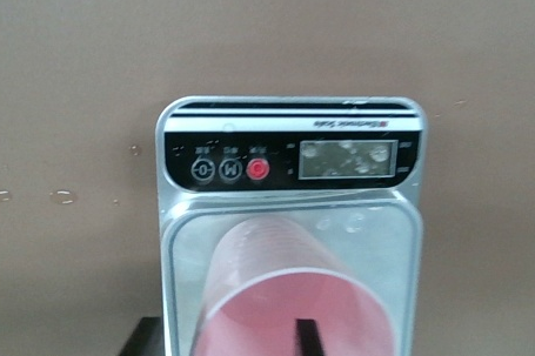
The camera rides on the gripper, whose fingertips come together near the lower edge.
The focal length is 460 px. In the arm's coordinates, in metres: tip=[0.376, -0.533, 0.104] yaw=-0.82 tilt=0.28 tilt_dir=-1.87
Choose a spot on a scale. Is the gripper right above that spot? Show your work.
Scale: pixel (327, 166)
Where the gripper would land: (216, 259)
Offset right in the image ≈ 0.065 m
Offset up in the image ≈ 0.033 m
Image right, in the arm's axes = (cos(yaw), sin(yaw)) = (cos(-0.82), sin(-0.82)) = (0.682, -0.731)
Image up, in the arm's axes = (-sin(yaw), cos(yaw)) = (0.731, 0.682)
Move = offset right × image right + offset up × image up = 0.065 × (0.682, -0.731) + 0.033 × (0.731, 0.682) = (0.068, -0.025) m
Goal = tip + move = (0.376, -0.533) + (0.068, -0.025) = (0.444, -0.558) m
Distance to move = √(0.068² + (-0.025)²) = 0.072 m
Lined up (within 0.02 m)? 0.072 ≥ 0.02, so no
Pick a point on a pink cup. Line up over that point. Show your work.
Pink cup: pixel (254, 343)
Where the gripper would land: (216, 259)
Offset right in the image ≈ 0.016 m
Offset up in the image ≈ -0.042 m
Image right, in the arm's axes = (cos(yaw), sin(yaw)) = (cos(-0.82), sin(-0.82)) = (0.682, -0.731)
Image up, in the arm's axes = (-sin(yaw), cos(yaw)) = (0.731, 0.682)
Move = offset right × image right + offset up × image up = 0.016 × (0.682, -0.731) + (-0.042) × (0.731, 0.682) = (-0.020, -0.040) m
Goal = tip + move = (0.376, -0.533) + (-0.020, -0.040) = (0.356, -0.573) m
Distance to move = √((-0.020)² + (-0.040)²) = 0.045 m
Lined up before the move (within 0.02 m)? 0.045 ≥ 0.02, so no
